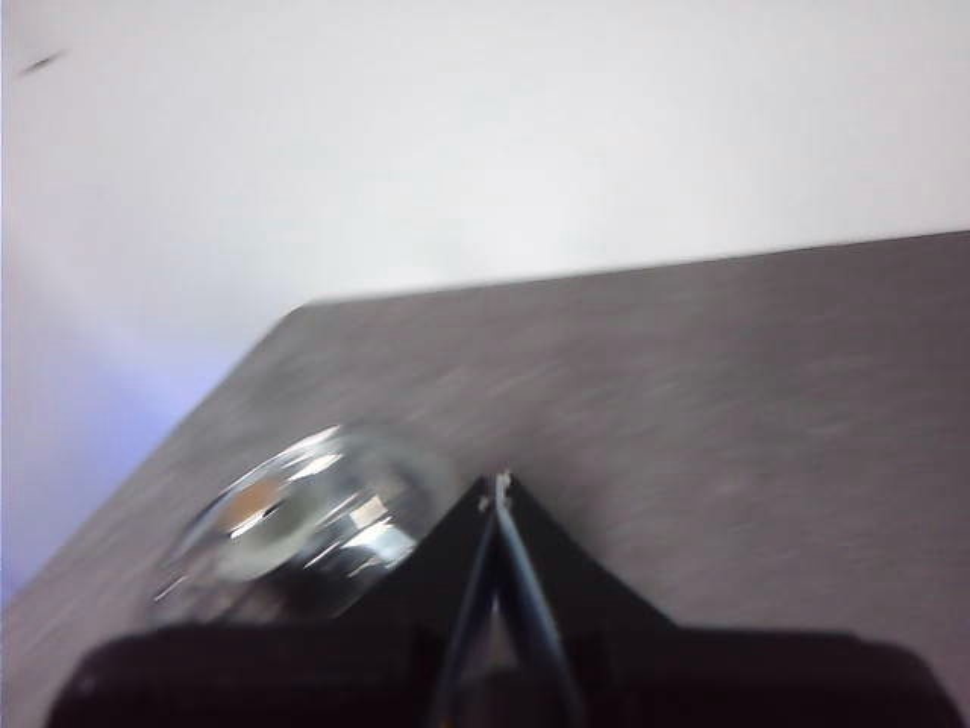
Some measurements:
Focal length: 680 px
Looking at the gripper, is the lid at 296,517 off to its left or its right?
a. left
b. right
a.

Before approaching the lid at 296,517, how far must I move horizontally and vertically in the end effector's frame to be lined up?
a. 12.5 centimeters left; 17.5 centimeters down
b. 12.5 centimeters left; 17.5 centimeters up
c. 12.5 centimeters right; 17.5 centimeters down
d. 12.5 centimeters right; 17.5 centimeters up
a.

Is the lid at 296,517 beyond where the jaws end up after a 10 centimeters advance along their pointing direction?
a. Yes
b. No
a.

